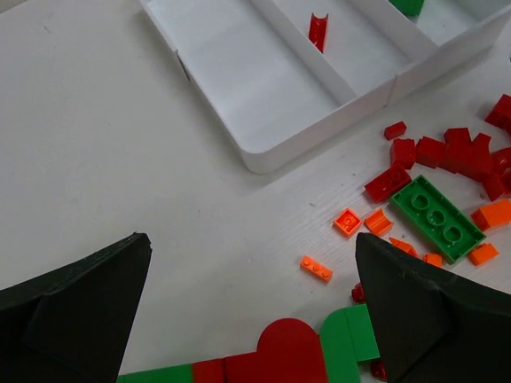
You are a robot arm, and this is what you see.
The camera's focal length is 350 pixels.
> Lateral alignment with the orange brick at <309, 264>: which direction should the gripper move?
Right
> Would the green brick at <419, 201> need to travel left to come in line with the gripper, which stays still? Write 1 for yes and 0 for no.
1
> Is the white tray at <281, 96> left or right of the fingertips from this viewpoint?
Right
